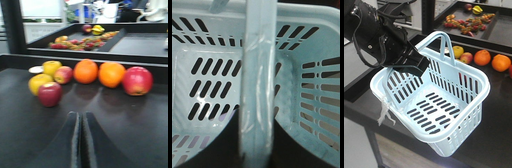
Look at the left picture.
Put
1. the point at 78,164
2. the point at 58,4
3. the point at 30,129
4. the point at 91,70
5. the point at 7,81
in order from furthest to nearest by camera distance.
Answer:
the point at 58,4 > the point at 7,81 > the point at 91,70 > the point at 30,129 > the point at 78,164

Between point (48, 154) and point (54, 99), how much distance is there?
597mm

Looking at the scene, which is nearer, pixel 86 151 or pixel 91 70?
pixel 86 151

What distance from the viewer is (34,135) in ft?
1.858

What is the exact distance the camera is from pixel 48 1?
162.0cm

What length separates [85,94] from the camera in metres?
0.756

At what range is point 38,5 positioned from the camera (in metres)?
1.672

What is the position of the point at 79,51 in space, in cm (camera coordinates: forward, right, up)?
(101.2, -2.1, 15.7)

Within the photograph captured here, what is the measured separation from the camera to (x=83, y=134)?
0.330 ft

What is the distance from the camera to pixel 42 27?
1.770 meters

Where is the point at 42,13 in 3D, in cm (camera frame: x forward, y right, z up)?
(168.7, -33.6, 57.1)

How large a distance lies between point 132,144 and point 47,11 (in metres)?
1.412

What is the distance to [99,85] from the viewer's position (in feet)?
2.680

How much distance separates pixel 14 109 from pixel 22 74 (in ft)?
1.049

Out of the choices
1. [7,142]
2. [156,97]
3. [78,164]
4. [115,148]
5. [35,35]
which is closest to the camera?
[115,148]

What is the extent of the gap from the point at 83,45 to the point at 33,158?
0.873m

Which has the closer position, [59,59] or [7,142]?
[7,142]

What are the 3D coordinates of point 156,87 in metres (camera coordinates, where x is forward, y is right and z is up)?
(0.771, 0.262, -0.012)

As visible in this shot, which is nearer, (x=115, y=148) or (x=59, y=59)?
(x=115, y=148)

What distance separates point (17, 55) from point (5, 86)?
0.218m

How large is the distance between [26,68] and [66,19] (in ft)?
2.595

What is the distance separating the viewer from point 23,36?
41.71 inches

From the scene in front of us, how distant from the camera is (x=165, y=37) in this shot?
4.534 ft
